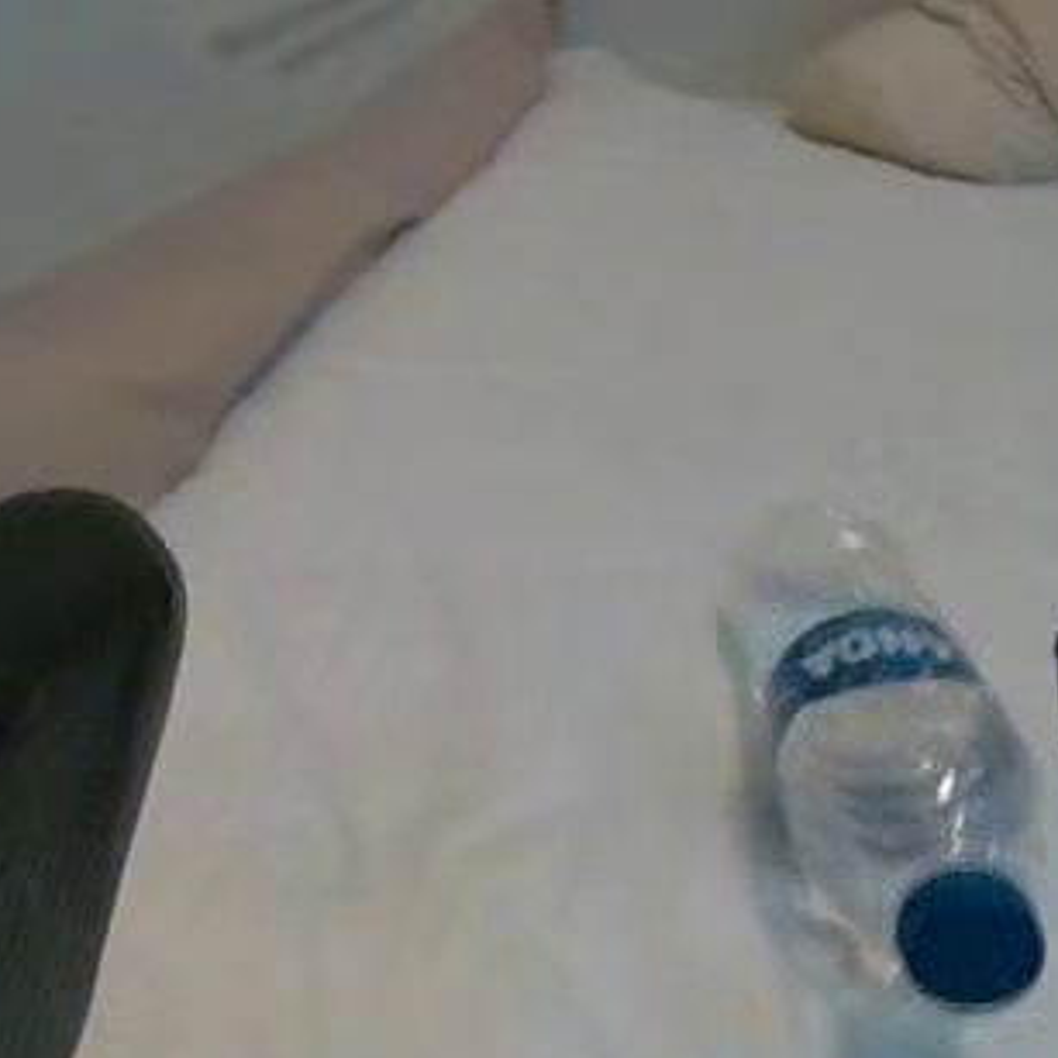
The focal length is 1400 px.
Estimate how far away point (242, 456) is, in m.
0.55
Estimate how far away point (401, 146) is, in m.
0.81
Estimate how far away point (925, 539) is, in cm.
56.4
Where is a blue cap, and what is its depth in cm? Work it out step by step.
Location: (966, 932)
Opposite edges: (897, 939), (1042, 939)
Span in pixels = 1042 - 897 = 145 px
True span: about 3.0 cm
Distance from the camera = focal length * true span / span in pixels = 1400 * 3.0 / 145 = 29.0 cm
